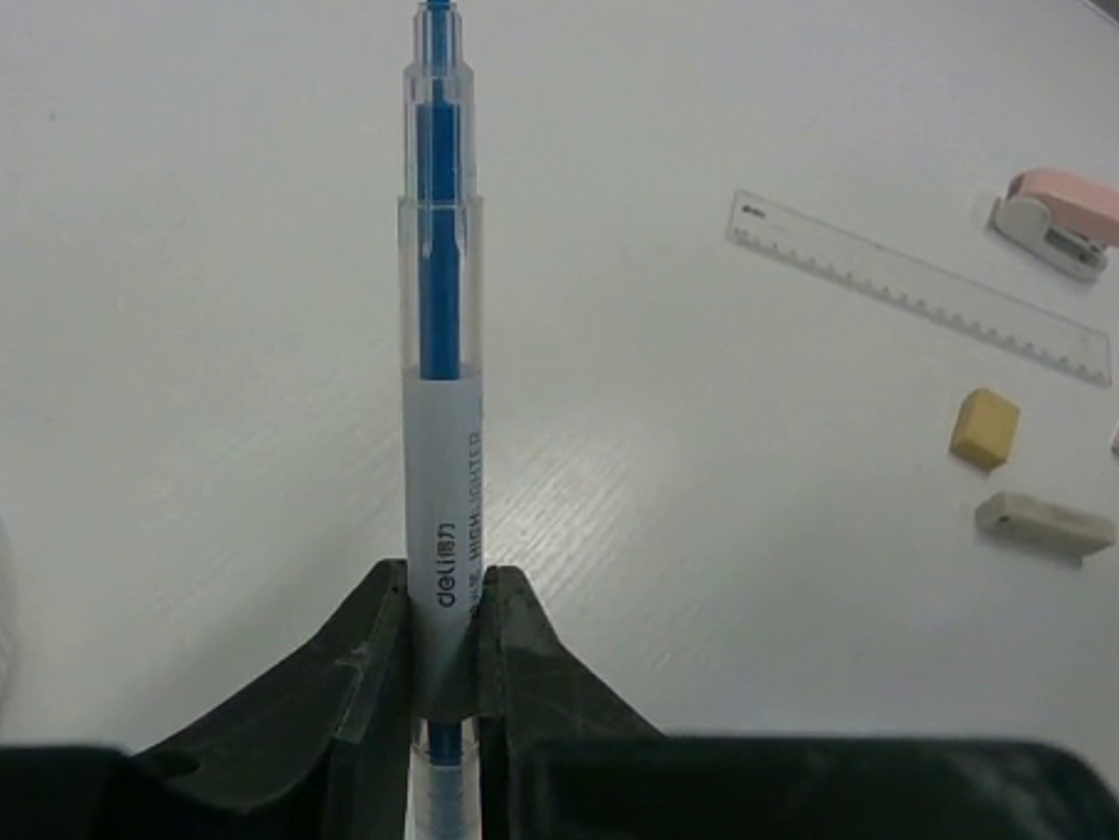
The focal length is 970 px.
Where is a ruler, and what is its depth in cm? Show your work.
Location: (920, 285)
Edge pixels: (729, 213), (1111, 364)
Span in pixels = sqrt((1111 - 729)^2 + (364 - 213)^2) = 411 px
Physical span: about 21.0 cm
Distance = focal length * physical span / span in pixels = 970 * 21.0 / 411 = 49.6 cm
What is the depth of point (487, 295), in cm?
41.5
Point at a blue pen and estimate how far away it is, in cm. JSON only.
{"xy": [433, 273], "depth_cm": 11.4}
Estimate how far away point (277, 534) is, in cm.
34.9
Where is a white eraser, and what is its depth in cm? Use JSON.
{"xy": [1046, 522], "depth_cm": 40.9}
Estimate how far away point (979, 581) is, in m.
0.408
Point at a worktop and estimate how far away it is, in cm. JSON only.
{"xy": [109, 171], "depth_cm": 40.0}
